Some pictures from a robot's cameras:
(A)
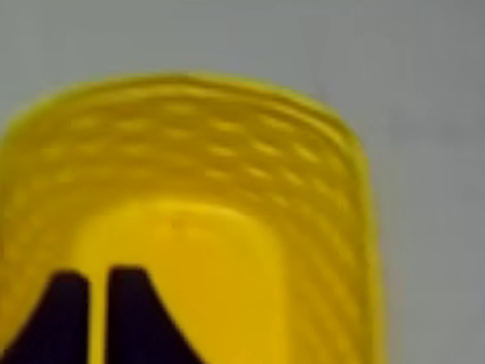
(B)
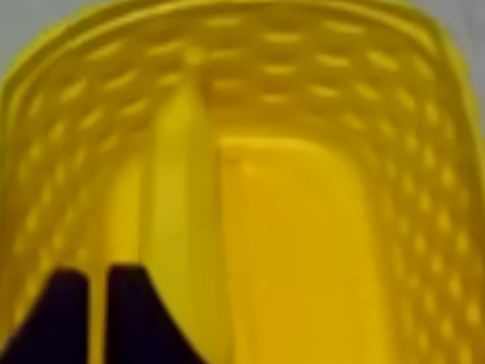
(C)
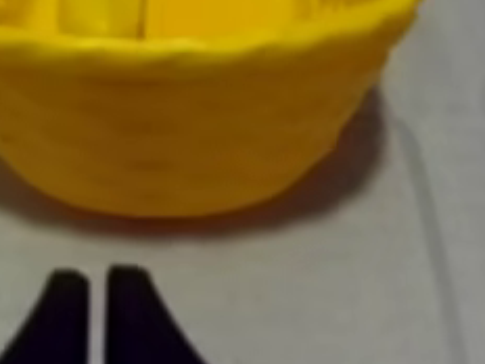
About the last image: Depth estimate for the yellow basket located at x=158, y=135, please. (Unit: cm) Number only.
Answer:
24.9
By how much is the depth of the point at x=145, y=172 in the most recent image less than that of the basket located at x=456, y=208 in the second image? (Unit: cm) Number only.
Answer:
4.6
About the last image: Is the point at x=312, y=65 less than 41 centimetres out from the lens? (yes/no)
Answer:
yes
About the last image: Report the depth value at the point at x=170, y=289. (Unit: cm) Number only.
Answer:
29.6
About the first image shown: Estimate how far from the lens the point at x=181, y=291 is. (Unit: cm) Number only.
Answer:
46.0
